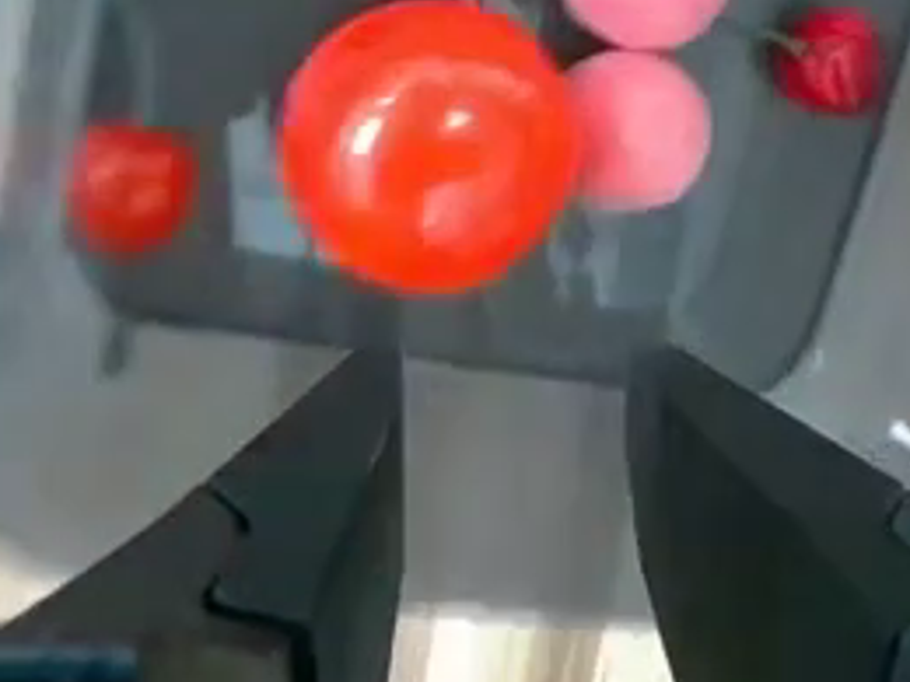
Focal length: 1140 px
Measured across, the red ball located at x=425, y=148 comes to 54 mm.
The distance between the lens and the red ball located at x=425, y=148 is 196 mm.
